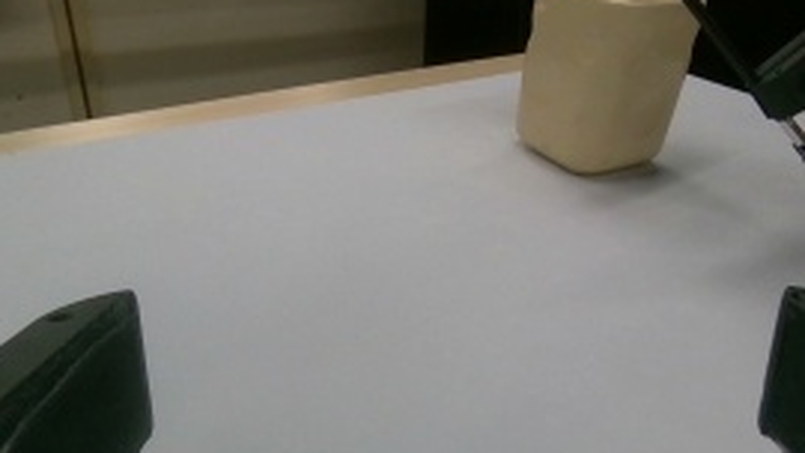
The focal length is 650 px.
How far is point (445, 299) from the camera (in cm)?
29.9
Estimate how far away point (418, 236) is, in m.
0.346
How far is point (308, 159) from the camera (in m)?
0.420
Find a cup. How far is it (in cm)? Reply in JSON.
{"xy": [612, 22], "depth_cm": 36.7}
